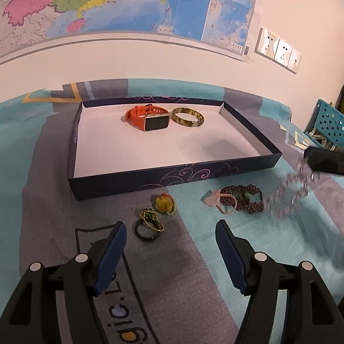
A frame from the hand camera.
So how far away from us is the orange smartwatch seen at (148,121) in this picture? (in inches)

9.6

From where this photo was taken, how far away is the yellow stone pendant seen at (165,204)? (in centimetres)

16.4

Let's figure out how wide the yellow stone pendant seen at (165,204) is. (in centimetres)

2.3

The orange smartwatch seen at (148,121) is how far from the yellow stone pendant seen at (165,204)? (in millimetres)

139

